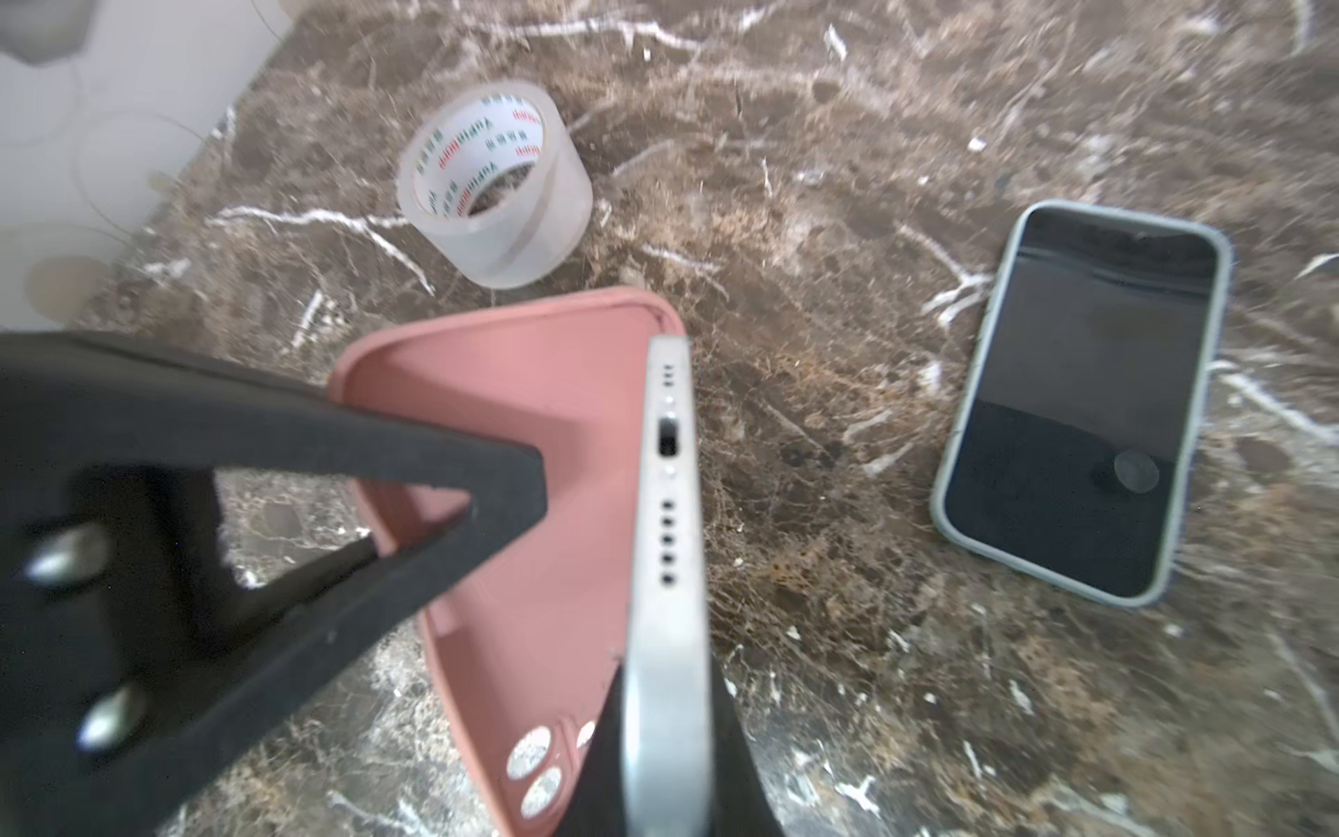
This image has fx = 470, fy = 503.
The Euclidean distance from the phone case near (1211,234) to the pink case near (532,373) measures 27.0cm.
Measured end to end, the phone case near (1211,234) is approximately 15.2cm.
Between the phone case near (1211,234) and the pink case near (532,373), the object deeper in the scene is the phone case.
